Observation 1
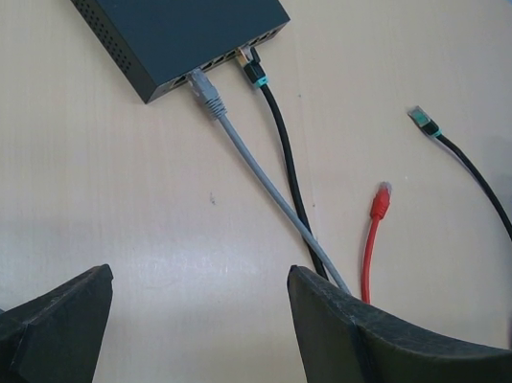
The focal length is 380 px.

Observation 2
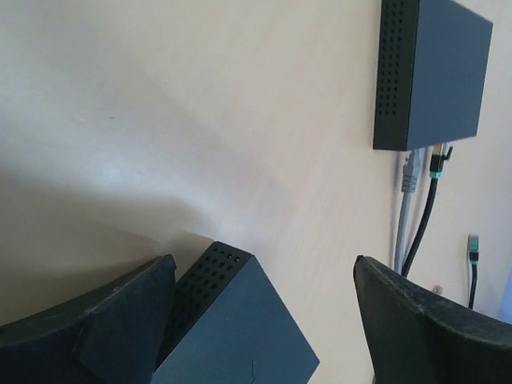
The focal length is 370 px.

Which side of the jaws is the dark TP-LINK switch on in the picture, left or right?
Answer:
Right.
